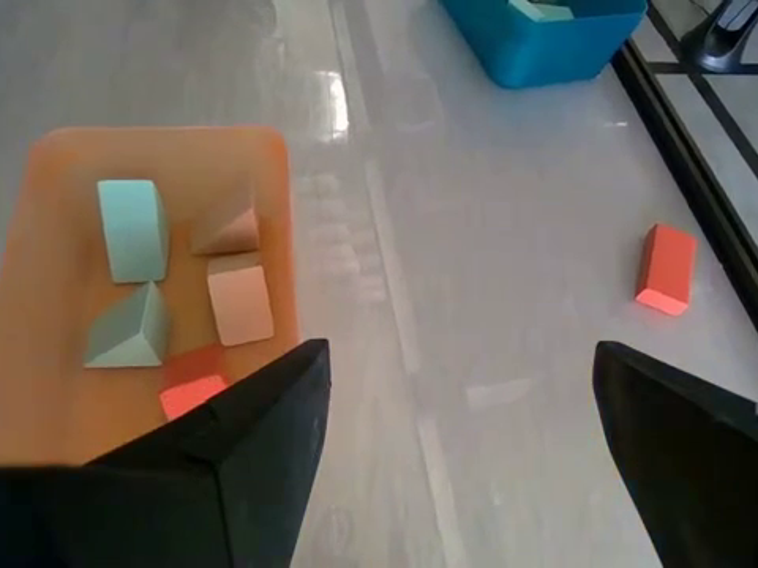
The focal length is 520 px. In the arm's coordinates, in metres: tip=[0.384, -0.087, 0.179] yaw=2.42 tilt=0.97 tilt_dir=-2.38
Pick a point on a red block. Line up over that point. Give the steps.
Red block: pixel (195, 369)
Going straight down, the gripper lands at: (382, 525)
Error right in the image ≈ -0.099 m
Error up in the image ≈ 0.064 m
Image right, in the arm's axes = (cos(yaw), sin(yaw)) = (cos(2.42), sin(2.42)) = (-0.751, 0.661)
Image up, in the arm's axes = (-sin(yaw), cos(yaw)) = (-0.661, -0.751)
Move = error right × image right + error up × image up = -0.099 × (-0.751, 0.661) + 0.064 × (-0.661, -0.751) = (0.032, -0.114) m
New position = tip + move = (0.384, -0.087) + (0.032, -0.114) = (0.416, -0.201) m
Length of the move = √(0.032² + (-0.114)²) = 0.118 m
Lined up before the move (within 0.02 m)? 0.118 ≥ 0.02, so no
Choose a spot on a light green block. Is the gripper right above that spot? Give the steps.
Light green block: pixel (135, 223)
Going straight down, the gripper lands at: (382, 525)
Error right in the image ≈ -0.148 m
Error up in the image ≈ 0.145 m
Image right, in the arm's axes = (cos(yaw), sin(yaw)) = (cos(2.42), sin(2.42)) = (-0.751, 0.661)
Image up, in the arm's axes = (-sin(yaw), cos(yaw)) = (-0.661, -0.751)
Move = error right × image right + error up × image up = -0.148 × (-0.751, 0.661) + 0.145 × (-0.661, -0.751) = (0.015, -0.207) m
New position = tip + move = (0.384, -0.087) + (0.015, -0.207) = (0.399, -0.294) m
Length of the move = √(0.015² + (-0.207)²) = 0.208 m
Lined up (within 0.02 m)? 0.208 ≥ 0.02, so no
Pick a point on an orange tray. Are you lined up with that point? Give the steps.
Orange tray: pixel (51, 411)
Going straight down, the gripper lands at: (382, 525)
Error right in the image ≈ -0.165 m
Error up in the image ≈ 0.044 m
Image right, in the arm's axes = (cos(yaw), sin(yaw)) = (cos(2.42), sin(2.42)) = (-0.751, 0.661)
Image up, in the arm's axes = (-sin(yaw), cos(yaw)) = (-0.661, -0.751)
Move = error right × image right + error up × image up = -0.165 × (-0.751, 0.661) + 0.044 × (-0.661, -0.751) = (0.095, -0.142) m
New position = tip + move = (0.384, -0.087) + (0.095, -0.142) = (0.479, -0.229) m
Length of the move = √(0.095² + (-0.142)²) = 0.171 m
Lined up (within 0.02 m)? 0.171 ≥ 0.02, so no
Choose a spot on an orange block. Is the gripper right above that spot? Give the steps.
Orange block: pixel (668, 253)
Going straight down, the gripper lands at: (382, 525)
Error right in the image ≈ 0.188 m
Error up in the image ≈ 0.171 m
Image right, in the arm's axes = (cos(yaw), sin(yaw)) = (cos(2.42), sin(2.42)) = (-0.751, 0.661)
Image up, in the arm's axes = (-sin(yaw), cos(yaw)) = (-0.661, -0.751)
Move = error right × image right + error up × image up = 0.188 × (-0.751, 0.661) + 0.171 × (-0.661, -0.751) = (-0.254, -0.004) m
New position = tip + move = (0.384, -0.087) + (-0.254, -0.004) = (0.130, -0.091) m
Length of the move = √((-0.254)² + (-0.004)²) = 0.254 m
Lined up (within 0.02 m)? 0.254 ≥ 0.02, so no
